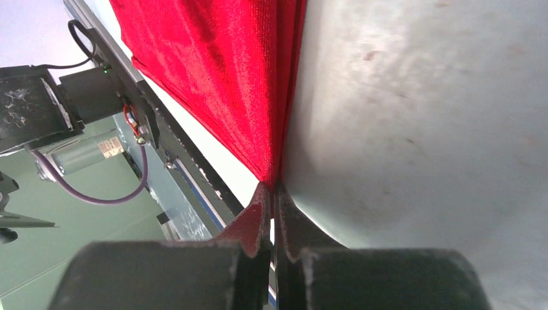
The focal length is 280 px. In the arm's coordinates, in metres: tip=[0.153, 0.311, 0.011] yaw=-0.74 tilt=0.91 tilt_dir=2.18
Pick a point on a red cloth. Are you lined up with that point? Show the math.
Red cloth: pixel (214, 48)
Going straight down, the gripper lands at: (277, 184)
Error right in the image ≈ -0.044 m
Error up in the image ≈ 0.061 m
Image right, in the arm's axes = (cos(yaw), sin(yaw)) = (cos(-0.74), sin(-0.74)) = (0.738, -0.674)
Image up, in the arm's axes = (-sin(yaw), cos(yaw)) = (0.674, 0.738)
Move = error right × image right + error up × image up = -0.044 × (0.738, -0.674) + 0.061 × (0.674, 0.738) = (0.009, 0.075) m
Target = tip + move = (0.153, 0.311) + (0.009, 0.075) = (0.162, 0.386) m
Length of the move = √(0.009² + 0.075²) = 0.076 m
Lined up (within 0.02 m)? 0.076 ≥ 0.02, so no
